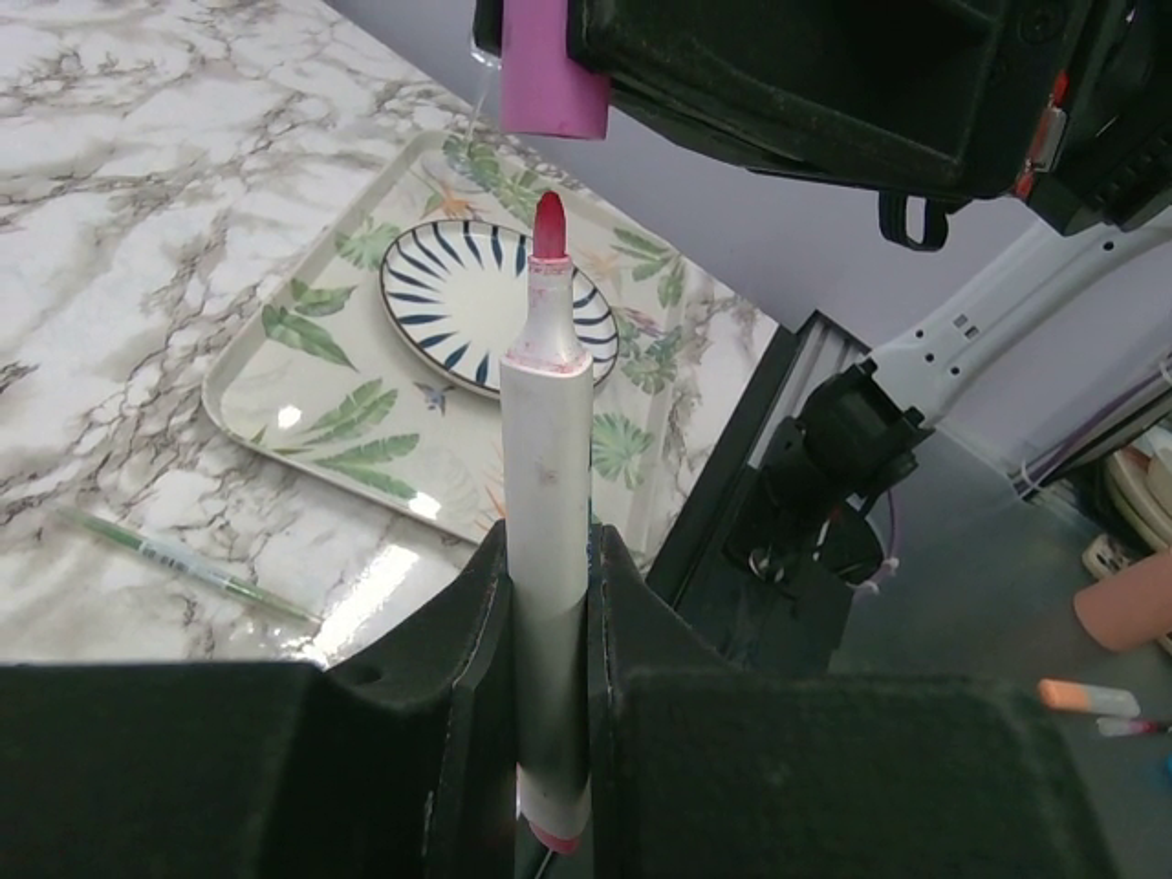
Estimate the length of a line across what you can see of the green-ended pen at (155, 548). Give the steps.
True size ≈ 14.8 cm
Edges: (59, 507), (321, 620)
Apparent size = √((321 − 59)² + (620 − 507)²) = 285 px
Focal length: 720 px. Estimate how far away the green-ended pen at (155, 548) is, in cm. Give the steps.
Distance = focal length × true size / apparent size = 720 × 14.8 / 285 = 37.4 cm
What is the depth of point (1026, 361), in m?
0.760
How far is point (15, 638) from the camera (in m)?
0.333
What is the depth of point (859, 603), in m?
0.583
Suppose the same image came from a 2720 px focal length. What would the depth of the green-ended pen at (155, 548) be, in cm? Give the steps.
Distance = focal length × true size / apparent size = 2720 × 14.8 / 285 = 141.2 cm
